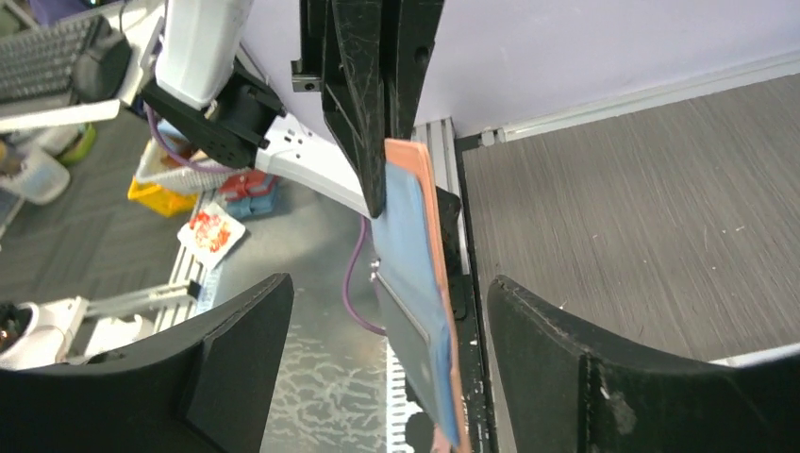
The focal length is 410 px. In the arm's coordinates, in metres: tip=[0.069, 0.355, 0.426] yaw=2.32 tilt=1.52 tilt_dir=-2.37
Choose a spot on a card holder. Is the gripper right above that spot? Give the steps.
Card holder: pixel (421, 274)
Spot straight below the gripper: (423, 335)
Offset right in the picture ≈ 0.006 m
Offset up in the picture ≈ 0.019 m
Picture right, in the arm's axes = (cos(yaw), sin(yaw)) = (cos(2.32), sin(2.32)) = (-0.681, 0.732)
Picture up, in the arm's axes = (-sin(yaw), cos(yaw)) = (-0.732, -0.681)
Move = offset right · picture right + offset up · picture up = 0.006 · (-0.681, 0.732) + 0.019 · (-0.732, -0.681) = (-0.018, -0.009) m
Goal = tip + move = (0.069, 0.355) + (-0.018, -0.009) = (0.051, 0.346) m
Length of the move = √((-0.018)² + (-0.009)²) = 0.02012 m
Lined up (within 0.02 m)? 0.02012 ≥ 0.02, so no
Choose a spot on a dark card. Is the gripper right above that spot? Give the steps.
Dark card: pixel (408, 352)
Spot straight below the gripper: (423, 335)
Offset right in the picture ≈ -0.019 m
Offset up in the picture ≈ 0.009 m (measured parallel to the ground, though from here the point appears below the landing spot)
Picture right, in the arm's axes = (cos(yaw), sin(yaw)) = (cos(2.32), sin(2.32)) = (-0.681, 0.732)
Picture up, in the arm's axes = (-sin(yaw), cos(yaw)) = (-0.732, -0.681)
Move = offset right · picture right + offset up · picture up = -0.019 · (-0.681, 0.732) + 0.009 · (-0.732, -0.681) = (0.006, -0.020) m
Goal = tip + move = (0.069, 0.355) + (0.006, -0.020) = (0.075, 0.335) m
Length of the move = √(0.006² + (-0.020)²) = 0.021 m
Lined up (within 0.02 m)? 0.021 ≥ 0.02, so no
